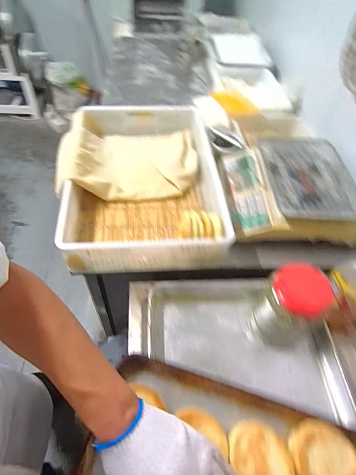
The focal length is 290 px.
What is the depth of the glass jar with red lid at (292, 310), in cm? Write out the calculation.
Endpoints: (315, 266), (270, 346)
Physical size ~ 19.3 cm
Size in the image = sqrt((315 - 270)**2 + (346 - 266)**2) = 92 px
Distance from the camera = focal length * physical size / size in the image = 290 * 19.3 / 92 = 60.8 cm
